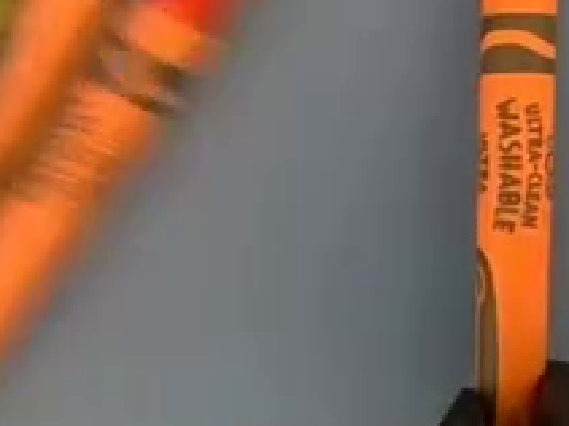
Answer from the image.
Input: what depth is the single orange crayon at pixel (511,176) at
Report lengths in cm. Answer in JSON.
Output: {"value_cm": 9.6}
Input: please estimate depth for point (71,187)
Report lengths in cm. Answer in JSON.
Output: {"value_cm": 11.4}
Input: Estimate the camera's range to point (190,47). Report lengths in cm. Answer in JSON.
Output: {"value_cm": 10.7}
Input: Can you tell how far point (57,136) is from the camera? Report lengths in cm. Answer in JSON.
Output: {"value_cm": 11.4}
Input: Straight-line distance, the single orange crayon at pixel (511,176) to point (327,219)? Report lengths in cm. Answer in JSON.
Output: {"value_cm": 2.7}
Input: Say the depth of point (265,71). Report lengths in cm. Answer in JSON.
Output: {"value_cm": 11.3}
Input: How far into the scene is point (284,421), counting from the camera? Report lengths in cm. Answer in JSON.
Output: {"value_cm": 12.0}
